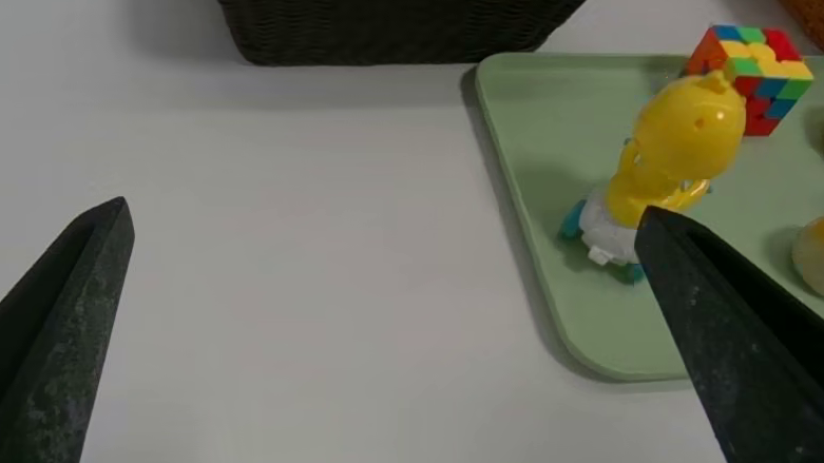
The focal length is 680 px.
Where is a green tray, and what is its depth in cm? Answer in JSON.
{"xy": [562, 99], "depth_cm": 50.0}
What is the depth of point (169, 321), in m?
0.365
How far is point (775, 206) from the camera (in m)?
0.451
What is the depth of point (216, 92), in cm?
47.7
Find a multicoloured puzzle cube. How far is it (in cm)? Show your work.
Position in the image: (759, 60)
Edge pixels: (709, 30), (790, 108)
Apparent span = sqrt((790 - 709)**2 + (108 - 30)**2) = 112 px
Actual span ~ 7.7 cm
Distance from the camera = focal length * actual span / apparent span = 680 * 7.7 / 112 = 46.8 cm
